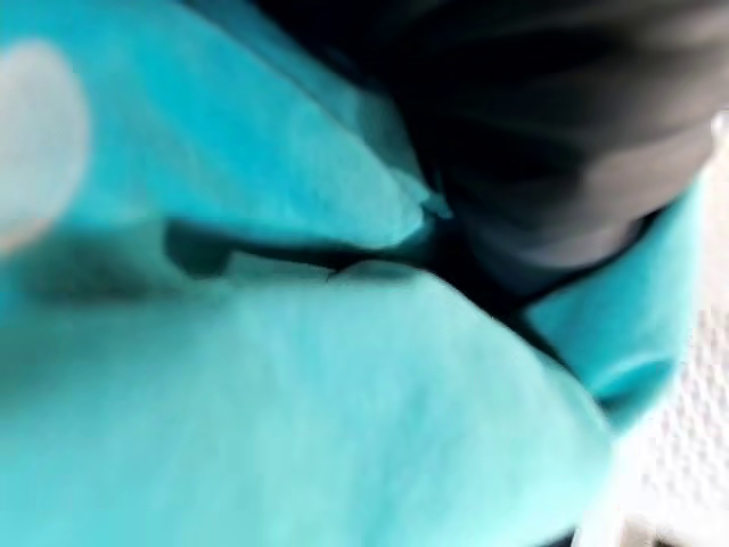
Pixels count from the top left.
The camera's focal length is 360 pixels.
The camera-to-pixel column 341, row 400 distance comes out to 6 cm.
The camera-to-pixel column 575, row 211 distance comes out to 6 cm.
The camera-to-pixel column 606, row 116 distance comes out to 5 cm.
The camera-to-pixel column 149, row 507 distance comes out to 4 cm.
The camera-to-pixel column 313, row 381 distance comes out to 6 cm.
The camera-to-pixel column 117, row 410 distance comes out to 4 cm.
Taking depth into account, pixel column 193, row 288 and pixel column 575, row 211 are 6 cm apart.
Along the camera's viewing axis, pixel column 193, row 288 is 6 cm out.
